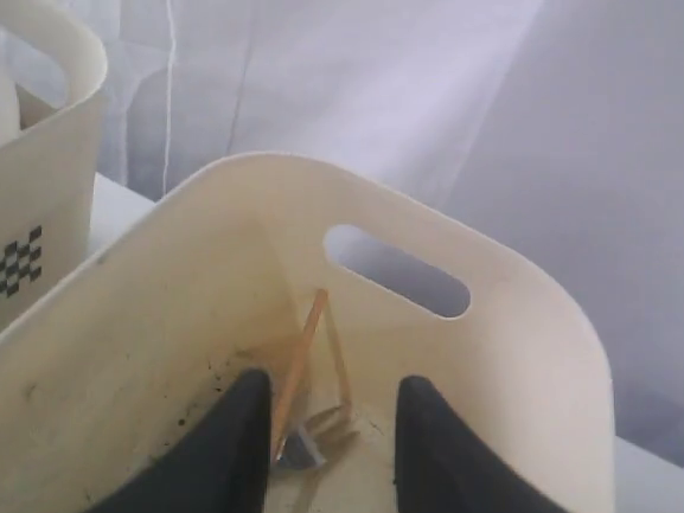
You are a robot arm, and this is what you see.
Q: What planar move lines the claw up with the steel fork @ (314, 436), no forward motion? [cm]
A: 1.2 to the left, 13.9 down
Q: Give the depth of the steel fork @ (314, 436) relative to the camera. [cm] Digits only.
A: 34.1
